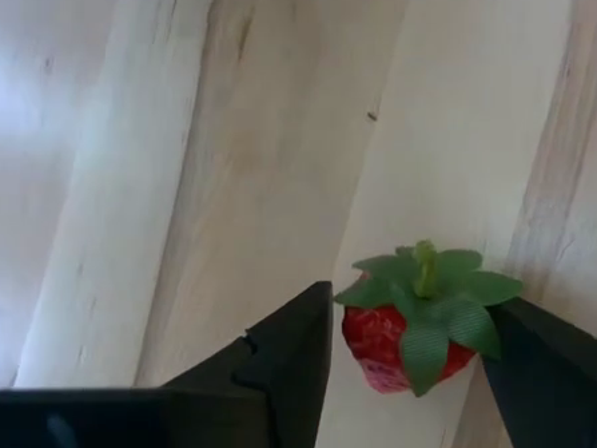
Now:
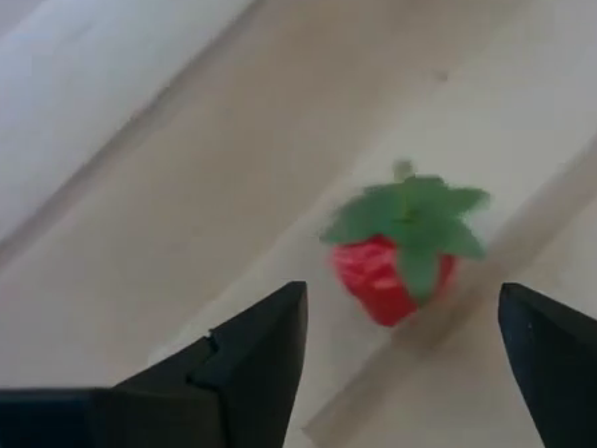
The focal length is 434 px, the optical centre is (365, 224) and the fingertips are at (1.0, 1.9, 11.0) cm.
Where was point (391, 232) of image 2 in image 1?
[404, 304]
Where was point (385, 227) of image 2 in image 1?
[398, 298]
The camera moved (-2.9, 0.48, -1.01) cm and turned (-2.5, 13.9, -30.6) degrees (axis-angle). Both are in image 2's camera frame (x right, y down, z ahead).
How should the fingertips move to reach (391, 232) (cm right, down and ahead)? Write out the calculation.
In image 1: (404, 304)
Lens distortion: small
Without the rotation = (404, 304) rotated by (2.5, -13.9, 30.6) degrees = (261, 268)
Parallax in x = 261 − 391 = -130 px
Pixels from centre = 261 − 365 = -104 px
Depth = (focal length × move right − pixels from centre × move ahead) ÷ parallax = (434 × (-2.9) − (-104) × (-1.01)) ÷ (-130) = (-1258.6 − 105.04) ÷ (-130) = -1363.64 ÷ (-130) = 10.5 cm
Right of the camera = (x − centre x) × depth ÷ focal length = (391 − 365) × 10.5 ÷ 434 = 0.6 cm
Down from the camera = (y − centre y) × depth ÷ focal length = (232 − 224) × 10.5 ÷ 434 = 0.2 cm
From the fingertips = (right, down, depth) − fingertips = (0.6, 0.2, 10.5) − (1.0, 1.9, 11.0) = (-0.4, -1.7, -0.5) cm
Between the fingers? maybe
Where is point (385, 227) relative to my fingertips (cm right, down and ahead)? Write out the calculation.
In image 1: (398, 298)
Lens distortion: small
Without the rotation = (398, 298) rotated by (2.5, -13.9, 30.6) degrees = (259, 259)
Parallax in x = 259 − 385 = -126 px
Pixels from centre = 259 − 365 = -106 px
Depth = (focal length × move right − pixels from centre × move ahead) ÷ parallax = (434 × (-2.9) − (-106) × (-1.01)) ÷ (-126) = (-1258.6 − 107.06) ÷ (-126) = -1365.66 ÷ (-126) = 10.8 cm
Right of the camera = (x − centre x) × depth ÷ focal length = (385 − 365) × 10.8 ÷ 434 = 0.5 cm
Down from the camera = (y − centre y) × depth ÷ focal length = (227 − 224) × 10.8 ÷ 434 = 0.1 cm
From the fingertips = (right, down, depth) − fingertips = (0.5, 0.1, 10.8) − (1.0, 1.9, 11.0) = (-0.5, -1.8, -0.2) cm
Between the fingers? maybe
